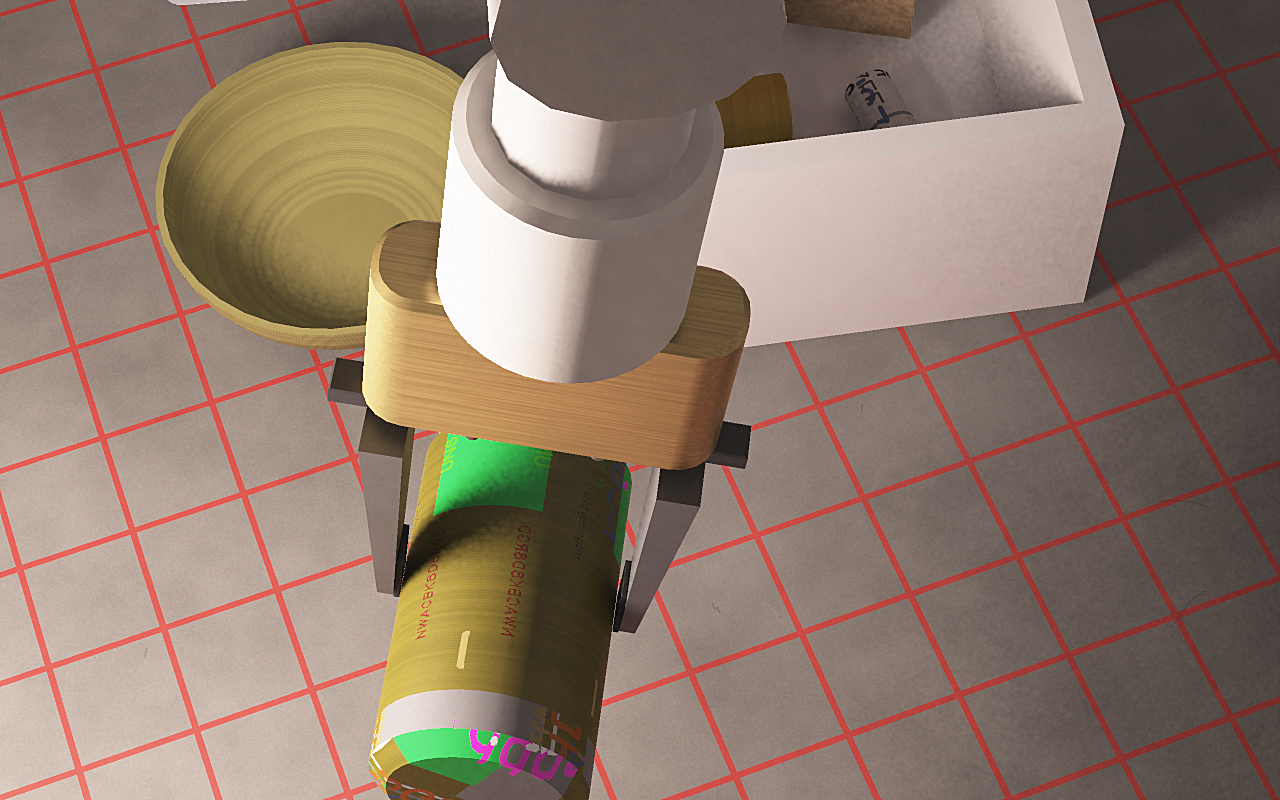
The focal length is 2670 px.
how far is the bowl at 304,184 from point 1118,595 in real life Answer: 376 mm
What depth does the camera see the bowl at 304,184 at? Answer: 1117 mm
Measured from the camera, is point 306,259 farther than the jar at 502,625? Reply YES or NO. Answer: YES
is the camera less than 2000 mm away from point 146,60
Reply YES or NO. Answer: YES
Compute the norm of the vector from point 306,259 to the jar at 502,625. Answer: 370 mm
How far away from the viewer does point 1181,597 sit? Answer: 1018 mm
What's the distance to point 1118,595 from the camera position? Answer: 1019 mm
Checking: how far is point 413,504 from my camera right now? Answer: 1044 mm
